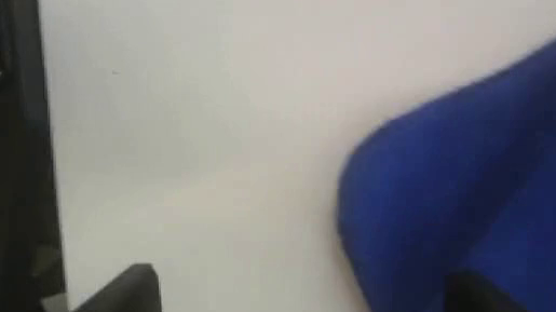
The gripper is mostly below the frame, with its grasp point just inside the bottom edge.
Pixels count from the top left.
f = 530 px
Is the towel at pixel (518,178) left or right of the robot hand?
right
